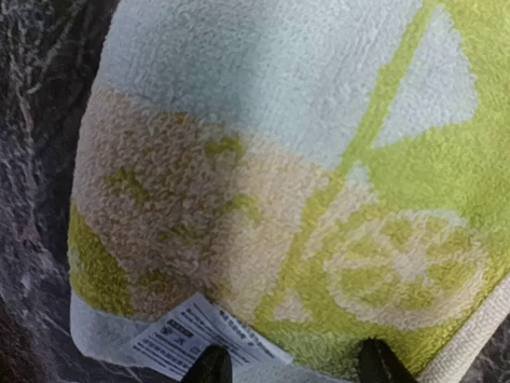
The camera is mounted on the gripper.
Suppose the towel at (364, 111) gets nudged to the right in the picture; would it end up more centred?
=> no
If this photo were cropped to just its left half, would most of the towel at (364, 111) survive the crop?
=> no
